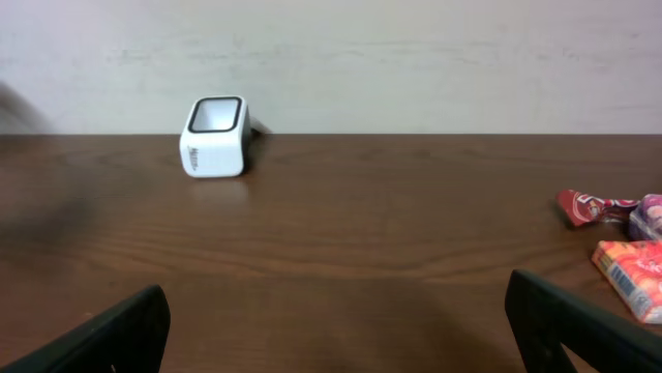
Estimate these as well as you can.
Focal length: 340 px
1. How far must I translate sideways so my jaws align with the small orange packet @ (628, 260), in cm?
26.0 to the right
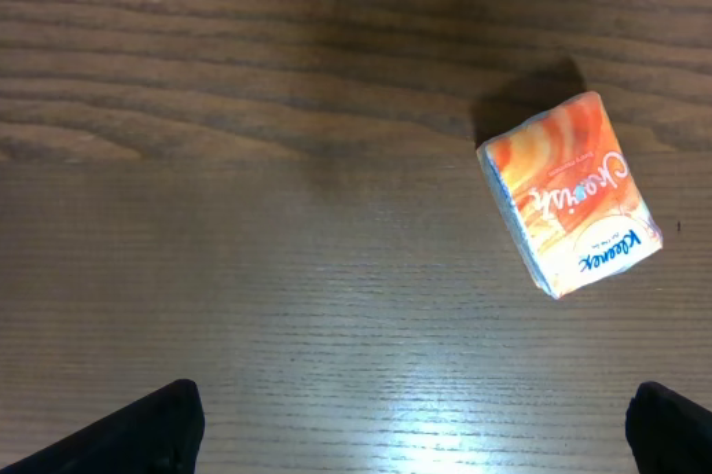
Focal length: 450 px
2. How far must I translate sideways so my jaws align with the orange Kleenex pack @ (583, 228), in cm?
6.9 to the right
